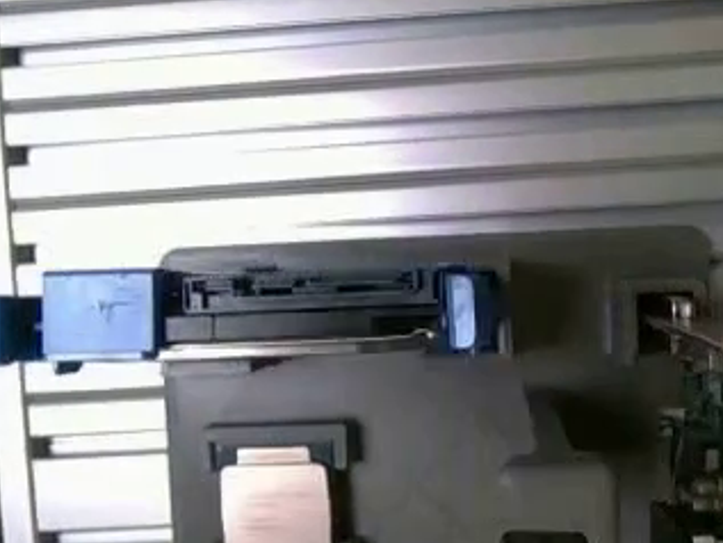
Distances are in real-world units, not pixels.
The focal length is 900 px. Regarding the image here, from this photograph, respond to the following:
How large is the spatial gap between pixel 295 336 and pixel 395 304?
2.4 centimetres

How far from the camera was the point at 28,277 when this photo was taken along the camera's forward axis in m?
0.38

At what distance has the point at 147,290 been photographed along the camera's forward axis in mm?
207

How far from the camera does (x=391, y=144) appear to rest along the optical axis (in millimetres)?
360

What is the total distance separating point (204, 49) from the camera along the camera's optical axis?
37.3 cm

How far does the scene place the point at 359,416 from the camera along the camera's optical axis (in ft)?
1.16

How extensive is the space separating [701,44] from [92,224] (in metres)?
0.25

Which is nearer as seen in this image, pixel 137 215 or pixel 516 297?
pixel 516 297

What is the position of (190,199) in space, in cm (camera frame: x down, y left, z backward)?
(-2.9, 6.8, -37.4)

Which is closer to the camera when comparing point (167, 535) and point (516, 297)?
point (516, 297)

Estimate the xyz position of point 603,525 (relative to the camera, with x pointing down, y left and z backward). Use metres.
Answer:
(0.060, -0.057, -0.205)

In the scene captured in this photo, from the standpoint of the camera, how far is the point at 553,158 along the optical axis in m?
0.35

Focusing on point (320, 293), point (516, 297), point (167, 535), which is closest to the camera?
point (320, 293)

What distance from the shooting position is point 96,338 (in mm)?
208

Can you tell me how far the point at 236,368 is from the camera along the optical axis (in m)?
0.36

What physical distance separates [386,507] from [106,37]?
0.22m

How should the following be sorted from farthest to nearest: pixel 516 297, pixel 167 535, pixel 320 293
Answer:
pixel 167 535 > pixel 516 297 > pixel 320 293

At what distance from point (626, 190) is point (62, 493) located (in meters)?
0.26

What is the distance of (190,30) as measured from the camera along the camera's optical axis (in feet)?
1.22

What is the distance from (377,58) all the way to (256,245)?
3.49 inches

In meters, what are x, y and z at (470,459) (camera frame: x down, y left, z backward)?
(0.074, -0.043, -0.347)

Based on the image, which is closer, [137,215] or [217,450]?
[217,450]

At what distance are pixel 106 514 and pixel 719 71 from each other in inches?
11.96
